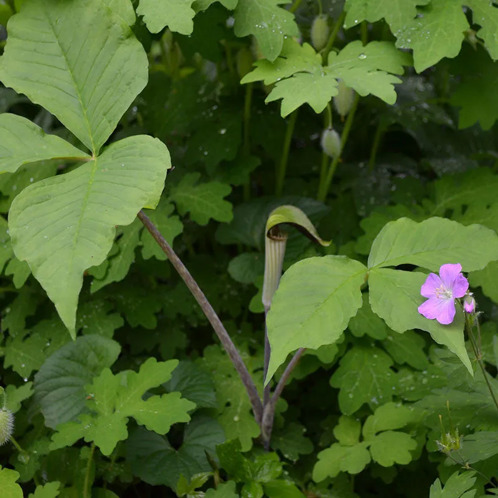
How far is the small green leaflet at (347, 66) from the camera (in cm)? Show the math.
Opposite edges: (240, 82), (408, 62)
Actual size ≈ 11.2 cm
Size in pixels = √((408 − 240)² + (82 − 62)²) = 169 px
Focal length ≈ 2270 px
Distance = focal length × actual size ÷ size in pixels = 2270 × 11.2 ÷ 169 = 150.4 cm
